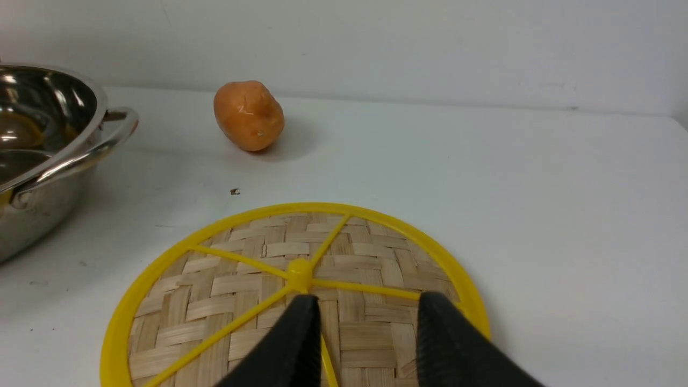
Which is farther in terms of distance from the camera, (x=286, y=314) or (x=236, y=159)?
(x=236, y=159)

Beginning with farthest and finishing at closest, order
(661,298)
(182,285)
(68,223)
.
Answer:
(68,223) → (661,298) → (182,285)

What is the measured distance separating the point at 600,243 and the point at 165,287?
317mm

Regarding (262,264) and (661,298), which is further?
(661,298)

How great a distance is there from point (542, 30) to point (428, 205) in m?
0.256

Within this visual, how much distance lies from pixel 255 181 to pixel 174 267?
0.139 m

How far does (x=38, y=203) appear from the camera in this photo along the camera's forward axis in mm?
328

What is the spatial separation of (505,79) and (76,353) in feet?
1.610

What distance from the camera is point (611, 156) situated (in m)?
0.490

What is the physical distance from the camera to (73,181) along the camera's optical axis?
1.155ft

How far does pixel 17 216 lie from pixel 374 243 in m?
0.235

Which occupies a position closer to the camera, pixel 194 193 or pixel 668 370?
pixel 668 370

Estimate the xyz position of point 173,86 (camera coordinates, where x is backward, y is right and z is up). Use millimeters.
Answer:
(-621, -230, 147)

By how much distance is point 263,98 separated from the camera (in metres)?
0.450

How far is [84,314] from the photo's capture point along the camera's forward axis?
314mm

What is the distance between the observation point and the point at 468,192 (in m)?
0.433

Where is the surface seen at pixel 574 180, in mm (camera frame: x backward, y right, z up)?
(-451, 202, 20)

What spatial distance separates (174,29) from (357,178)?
306 millimetres

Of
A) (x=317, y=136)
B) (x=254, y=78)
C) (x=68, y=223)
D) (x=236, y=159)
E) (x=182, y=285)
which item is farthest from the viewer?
(x=254, y=78)

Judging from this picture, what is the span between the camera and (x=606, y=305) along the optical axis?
326 mm

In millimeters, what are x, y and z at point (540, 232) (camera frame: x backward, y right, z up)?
(-389, 148, -24)

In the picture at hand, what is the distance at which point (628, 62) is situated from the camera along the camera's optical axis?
532 mm

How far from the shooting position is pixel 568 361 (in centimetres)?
29.0
